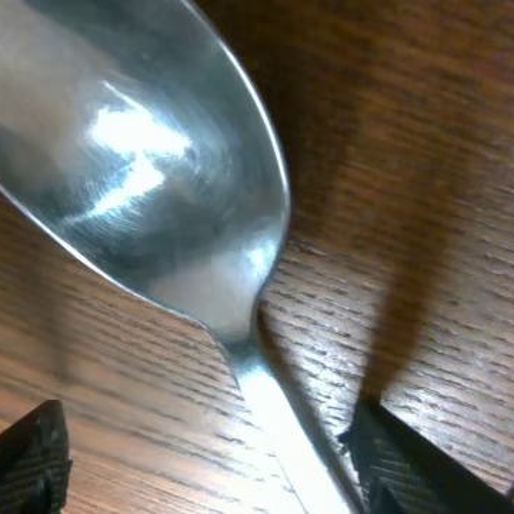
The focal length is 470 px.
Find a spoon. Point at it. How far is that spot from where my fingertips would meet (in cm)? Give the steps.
Where the fingertips would meet: pixel (206, 425), depth ≈ 9.5 cm
Spoon: pixel (92, 94), depth ≈ 6.9 cm
Forward = object depth - fingertip depth = 6.9 - 9.5 = -2.6 cm
Right of the fingertips ≈ -1.7 cm
Down from the fingertips ≈ -5.9 cm
Total distance = sqrt(forward^2 + right^2 + down^2) = sqrt((-2.6)^2 + (-1.7)^2 + (-5.9)^2) = 6.7 cm
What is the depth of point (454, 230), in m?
0.076
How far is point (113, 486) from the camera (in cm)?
11.6
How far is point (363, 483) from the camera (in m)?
0.088
